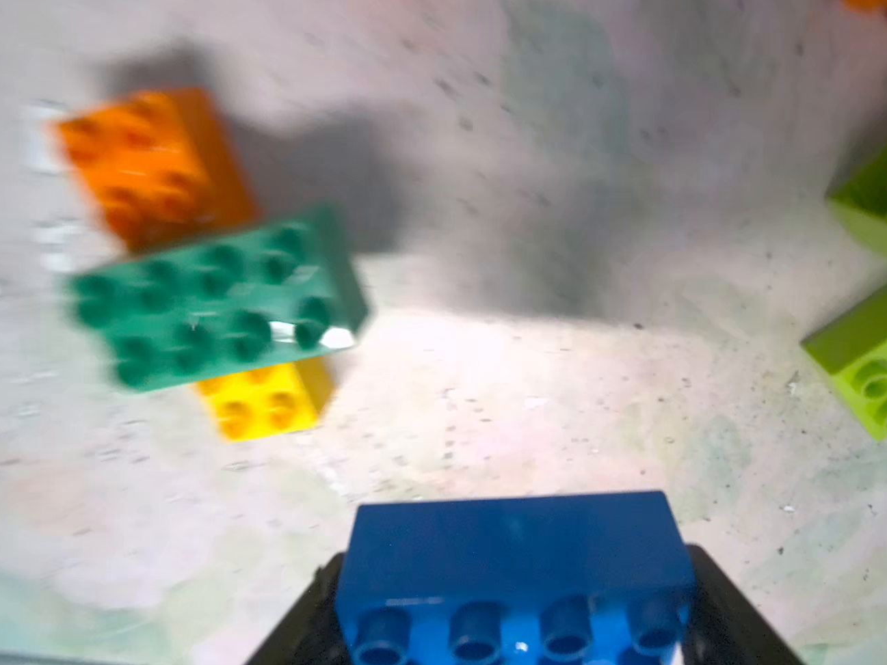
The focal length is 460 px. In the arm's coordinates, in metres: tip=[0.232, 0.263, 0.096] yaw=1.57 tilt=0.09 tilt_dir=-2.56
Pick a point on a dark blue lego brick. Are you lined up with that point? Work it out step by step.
Dark blue lego brick: pixel (511, 540)
Going straight down, the gripper lands at: (509, 566)
Gap right in the picture ≈ 0.001 m
Gap up in the picture ≈ 0.012 m
Picture right, in the arm's axes = (cos(yaw), sin(yaw)) = (cos(1.57), sin(1.57)) = (0.001, 1.000)
Picture up, in the arm's axes = (-sin(yaw), cos(yaw)) = (-1.000, 0.001)
Move = gap right × picture right + gap up × picture up = 0.001 × (0.001, 1.000) + 0.012 × (-1.000, 0.001) = (-0.012, 0.001) m
New position = tip + move = (0.232, 0.263) + (-0.012, 0.001) = (0.220, 0.264) m
Length of the move = √((-0.012)² + 0.001²) = 0.012 m
Lined up (within 0.02 m)? 0.012 < 0.02, so yes
